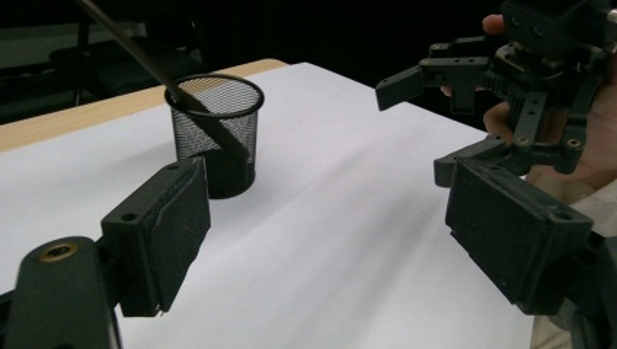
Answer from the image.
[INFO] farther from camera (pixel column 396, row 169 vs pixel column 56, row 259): pixel column 396, row 169
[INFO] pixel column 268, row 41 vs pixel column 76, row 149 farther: pixel column 268, row 41
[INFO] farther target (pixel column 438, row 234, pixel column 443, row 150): pixel column 443, row 150
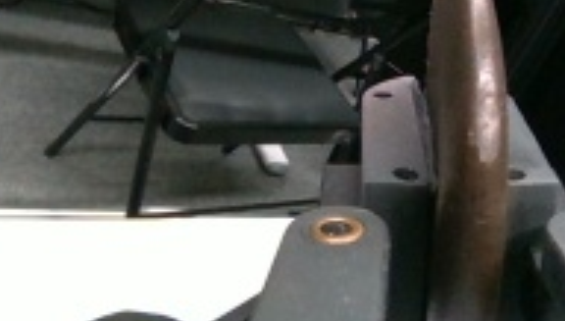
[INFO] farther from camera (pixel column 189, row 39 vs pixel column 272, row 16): pixel column 272, row 16
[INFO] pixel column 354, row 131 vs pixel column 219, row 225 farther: pixel column 354, row 131
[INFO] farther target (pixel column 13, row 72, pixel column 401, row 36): pixel column 13, row 72
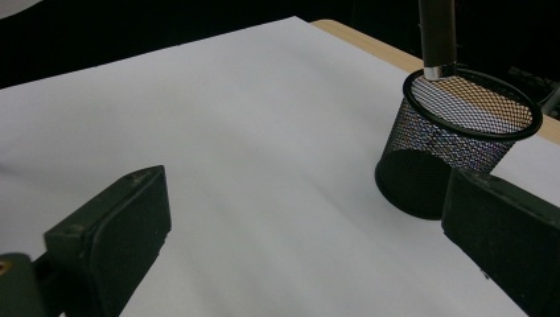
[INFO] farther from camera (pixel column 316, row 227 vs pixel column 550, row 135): pixel column 550, row 135
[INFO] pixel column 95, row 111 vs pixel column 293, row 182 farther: pixel column 95, row 111
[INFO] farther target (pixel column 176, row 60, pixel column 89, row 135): pixel column 176, row 60
